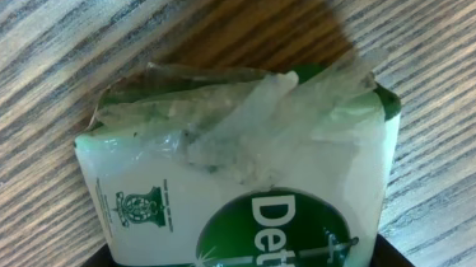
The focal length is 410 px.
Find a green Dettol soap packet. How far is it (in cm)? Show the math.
Location: (234, 159)
Opposite edges: (93, 197), (382, 197)
Apparent span = 382 - 93 = 289 px
Real span ~ 4.8 cm
Distance from the camera = focal length * real span / apparent span = 410 * 4.8 / 289 = 6.8 cm
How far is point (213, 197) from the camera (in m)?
0.066
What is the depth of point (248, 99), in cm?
6.6
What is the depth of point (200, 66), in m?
0.089
